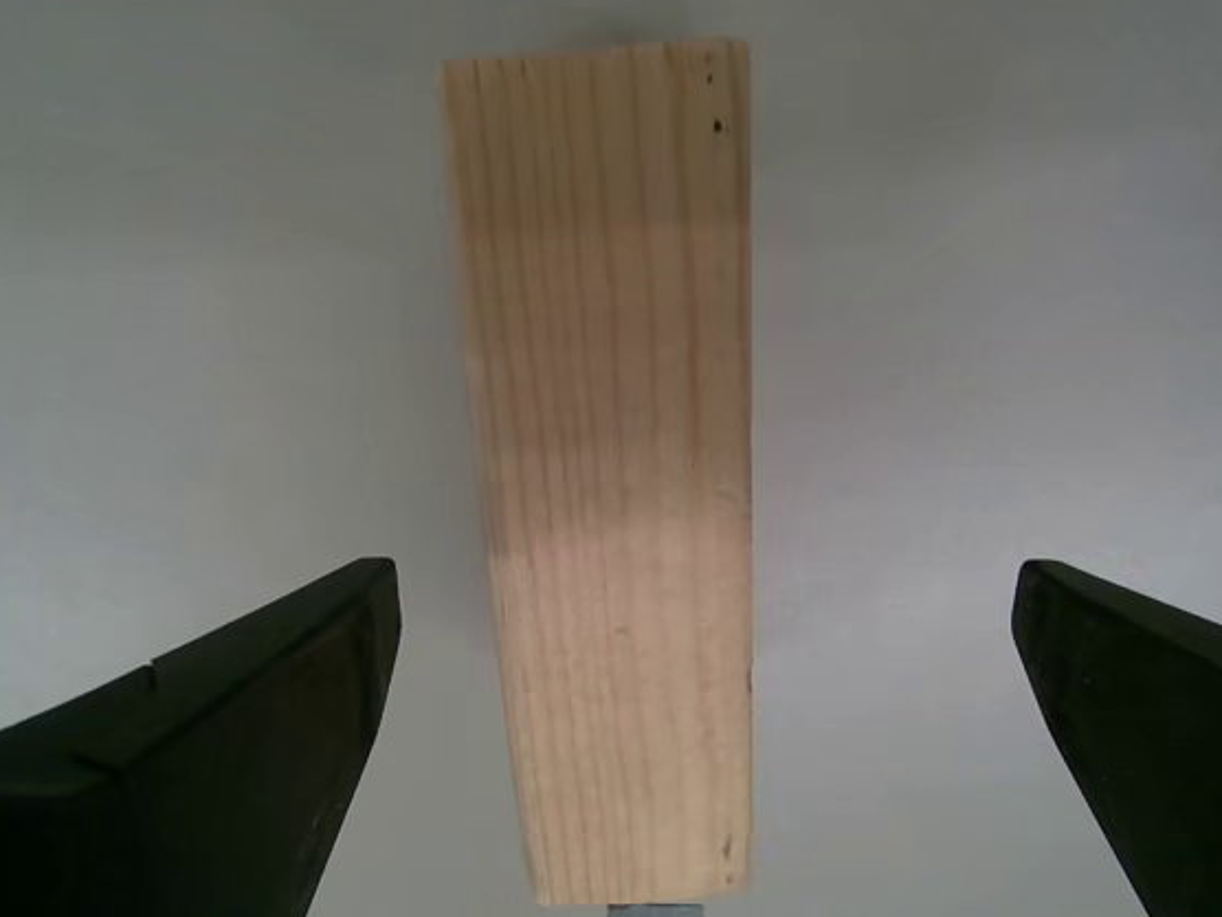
### Judging by the image, how wide do you think the wooden block is? Reply in plain English.
Close to 34 mm.

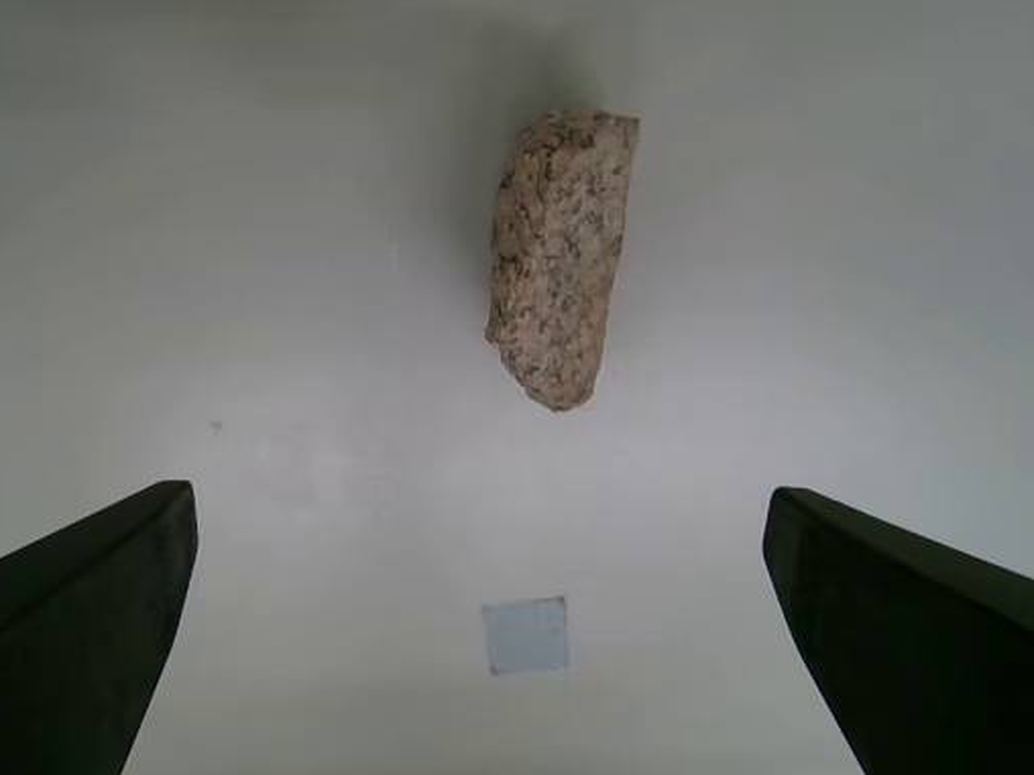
### Judging by the image, how wide do you think the small rock is? Reply in plain English.
Close to 25 mm.

